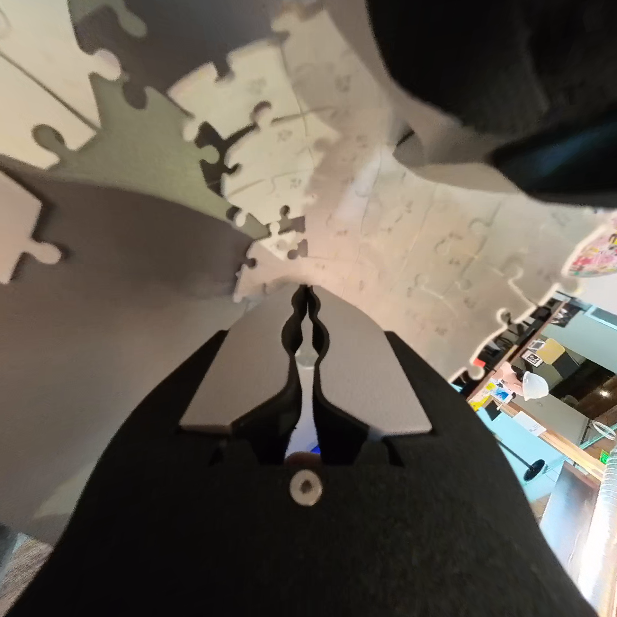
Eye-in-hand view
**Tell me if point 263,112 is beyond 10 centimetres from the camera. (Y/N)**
N

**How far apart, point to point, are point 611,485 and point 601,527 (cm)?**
~70.3 centimetres

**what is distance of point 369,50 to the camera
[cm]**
~4.9 centimetres

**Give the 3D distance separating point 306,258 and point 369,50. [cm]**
~9.6 centimetres

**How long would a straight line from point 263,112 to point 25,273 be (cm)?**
~8.6 centimetres

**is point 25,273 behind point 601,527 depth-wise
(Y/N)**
N

